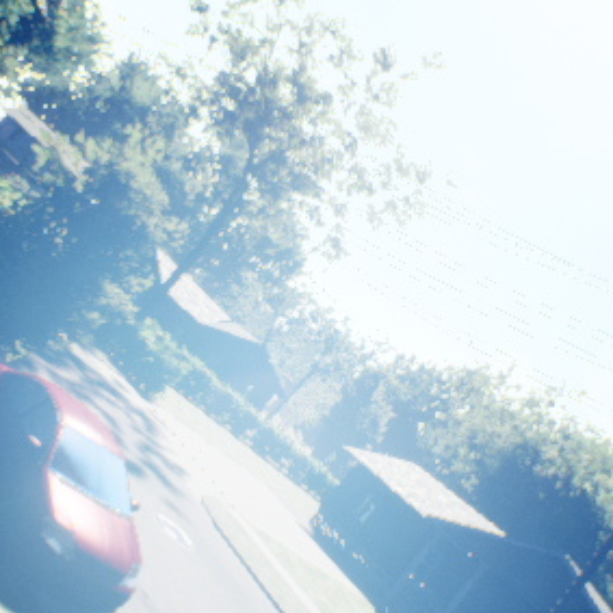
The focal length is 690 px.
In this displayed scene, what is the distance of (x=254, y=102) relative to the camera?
41.8 meters

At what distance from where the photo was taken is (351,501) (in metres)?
38.7

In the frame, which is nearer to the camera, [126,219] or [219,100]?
[126,219]

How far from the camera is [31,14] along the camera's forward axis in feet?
172

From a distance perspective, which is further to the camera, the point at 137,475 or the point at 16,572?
the point at 137,475

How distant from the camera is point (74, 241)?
11635 mm

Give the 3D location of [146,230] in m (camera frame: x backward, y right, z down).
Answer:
(-11.82, -2.65, -1.24)

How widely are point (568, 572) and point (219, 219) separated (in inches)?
1102

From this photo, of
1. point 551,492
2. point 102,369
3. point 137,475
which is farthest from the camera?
point 551,492

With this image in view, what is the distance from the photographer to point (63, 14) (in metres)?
55.6

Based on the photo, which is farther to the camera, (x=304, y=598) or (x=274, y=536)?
(x=274, y=536)

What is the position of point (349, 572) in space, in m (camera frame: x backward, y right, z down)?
(-33.20, 2.16, 12.99)

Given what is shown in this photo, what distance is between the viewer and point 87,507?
30.3ft

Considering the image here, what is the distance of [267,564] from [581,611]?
490 inches

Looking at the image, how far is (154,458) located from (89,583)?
42.8 ft

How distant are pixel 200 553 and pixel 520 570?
51.5ft

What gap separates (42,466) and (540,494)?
54.4 metres

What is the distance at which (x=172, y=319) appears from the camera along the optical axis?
2361 inches

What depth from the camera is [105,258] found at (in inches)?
443

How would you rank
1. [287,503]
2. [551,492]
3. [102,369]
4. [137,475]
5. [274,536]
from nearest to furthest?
[137,475] → [274,536] → [102,369] → [287,503] → [551,492]

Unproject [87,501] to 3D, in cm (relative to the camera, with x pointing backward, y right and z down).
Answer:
(-938, -290, 263)

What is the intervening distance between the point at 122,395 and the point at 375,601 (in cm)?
1519

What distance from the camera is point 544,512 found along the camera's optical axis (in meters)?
59.2
